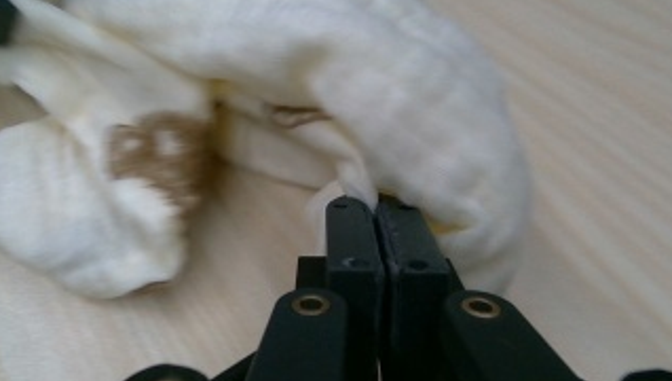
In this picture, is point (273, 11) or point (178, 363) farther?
point (178, 363)

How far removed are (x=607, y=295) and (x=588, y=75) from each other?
0.295ft

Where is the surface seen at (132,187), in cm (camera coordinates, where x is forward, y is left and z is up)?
(9.7, 4.4, 0.1)

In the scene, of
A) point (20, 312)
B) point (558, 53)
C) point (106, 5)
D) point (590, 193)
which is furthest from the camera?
point (558, 53)

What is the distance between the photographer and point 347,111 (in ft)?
0.301

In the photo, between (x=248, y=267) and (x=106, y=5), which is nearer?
(x=106, y=5)

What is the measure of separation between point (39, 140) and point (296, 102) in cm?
6.8

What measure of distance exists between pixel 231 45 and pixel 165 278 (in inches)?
2.44

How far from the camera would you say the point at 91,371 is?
0.116 metres

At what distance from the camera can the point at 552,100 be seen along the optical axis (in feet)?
0.564

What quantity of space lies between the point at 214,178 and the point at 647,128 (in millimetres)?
153

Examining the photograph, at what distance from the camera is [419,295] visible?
74 millimetres

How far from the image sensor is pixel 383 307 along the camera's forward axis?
79 millimetres

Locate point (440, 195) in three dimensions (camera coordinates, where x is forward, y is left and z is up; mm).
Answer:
(93, -21, -1)

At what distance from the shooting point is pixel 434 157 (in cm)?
9.2

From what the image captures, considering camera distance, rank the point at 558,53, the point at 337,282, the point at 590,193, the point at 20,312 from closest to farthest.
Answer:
the point at 337,282, the point at 20,312, the point at 590,193, the point at 558,53

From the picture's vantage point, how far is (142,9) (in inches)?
3.80

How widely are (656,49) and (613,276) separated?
0.108 m

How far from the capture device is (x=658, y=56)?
7.35 inches

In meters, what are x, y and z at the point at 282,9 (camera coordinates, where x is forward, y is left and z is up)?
(0.092, 0.011, 0.036)

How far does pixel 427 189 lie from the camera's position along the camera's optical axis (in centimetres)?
9.3

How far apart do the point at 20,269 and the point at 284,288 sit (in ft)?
0.253
